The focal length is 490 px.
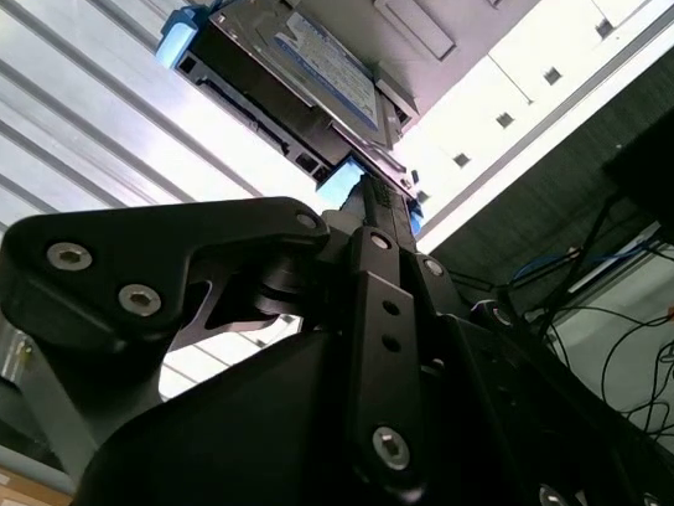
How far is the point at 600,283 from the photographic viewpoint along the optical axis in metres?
1.252

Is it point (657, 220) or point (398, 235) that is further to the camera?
point (657, 220)

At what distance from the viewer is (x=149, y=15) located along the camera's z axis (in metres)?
0.300

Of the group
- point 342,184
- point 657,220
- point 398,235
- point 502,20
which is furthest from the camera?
point 657,220

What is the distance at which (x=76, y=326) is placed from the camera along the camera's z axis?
69 mm

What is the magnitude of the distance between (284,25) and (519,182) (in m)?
1.142

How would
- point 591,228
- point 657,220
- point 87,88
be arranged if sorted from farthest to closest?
1. point 591,228
2. point 657,220
3. point 87,88

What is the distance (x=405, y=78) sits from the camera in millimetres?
310

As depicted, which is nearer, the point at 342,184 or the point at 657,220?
the point at 342,184

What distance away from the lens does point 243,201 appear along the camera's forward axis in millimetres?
111

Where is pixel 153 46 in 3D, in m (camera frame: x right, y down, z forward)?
(-0.118, -0.132, 0.311)

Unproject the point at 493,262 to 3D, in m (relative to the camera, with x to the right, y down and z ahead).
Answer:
(0.443, 0.026, 1.380)

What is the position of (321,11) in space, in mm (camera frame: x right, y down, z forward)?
(-9, -144, 289)

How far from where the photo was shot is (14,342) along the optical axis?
73 millimetres

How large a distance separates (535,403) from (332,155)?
0.405 feet

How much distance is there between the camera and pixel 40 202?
14.59 inches

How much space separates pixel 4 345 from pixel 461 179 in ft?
1.064

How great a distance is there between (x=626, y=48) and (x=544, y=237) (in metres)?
1.101

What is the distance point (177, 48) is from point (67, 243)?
0.343 feet

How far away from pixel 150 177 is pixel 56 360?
31.2 cm

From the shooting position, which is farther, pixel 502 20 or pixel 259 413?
pixel 502 20

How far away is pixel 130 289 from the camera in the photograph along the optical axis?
76mm

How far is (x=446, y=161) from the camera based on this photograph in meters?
0.351
